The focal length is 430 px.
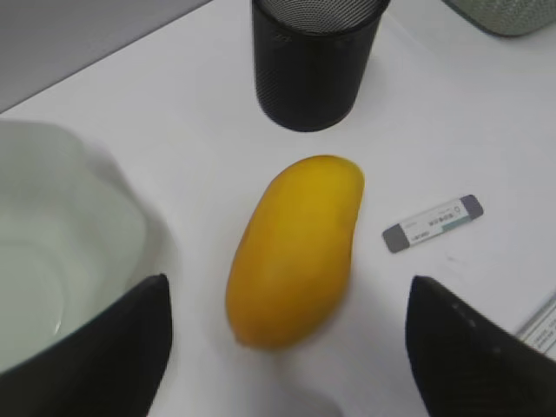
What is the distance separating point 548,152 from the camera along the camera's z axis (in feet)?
1.00

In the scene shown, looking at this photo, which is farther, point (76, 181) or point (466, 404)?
point (76, 181)

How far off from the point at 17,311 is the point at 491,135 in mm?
332

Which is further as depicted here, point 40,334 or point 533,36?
point 533,36

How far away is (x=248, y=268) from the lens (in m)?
0.23

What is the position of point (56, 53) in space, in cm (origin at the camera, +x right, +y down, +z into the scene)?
(-16.0, -10.1, 31.2)

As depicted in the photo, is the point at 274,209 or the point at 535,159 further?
the point at 535,159

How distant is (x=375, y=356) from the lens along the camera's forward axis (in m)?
0.25

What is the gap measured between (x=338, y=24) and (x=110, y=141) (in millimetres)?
179

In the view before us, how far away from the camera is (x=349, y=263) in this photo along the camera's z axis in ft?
0.81

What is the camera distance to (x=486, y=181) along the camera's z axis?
295 millimetres

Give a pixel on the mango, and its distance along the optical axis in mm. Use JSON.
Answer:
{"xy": [295, 248], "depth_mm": 225}

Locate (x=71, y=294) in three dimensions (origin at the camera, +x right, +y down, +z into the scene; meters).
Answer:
(-0.127, 0.062, 0.265)

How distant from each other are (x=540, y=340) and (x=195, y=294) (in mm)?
205

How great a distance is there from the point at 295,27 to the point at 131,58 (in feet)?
0.55

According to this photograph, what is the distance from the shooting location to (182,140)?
30.6 cm

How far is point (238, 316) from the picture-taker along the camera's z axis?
22.5cm

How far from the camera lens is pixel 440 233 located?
0.901ft
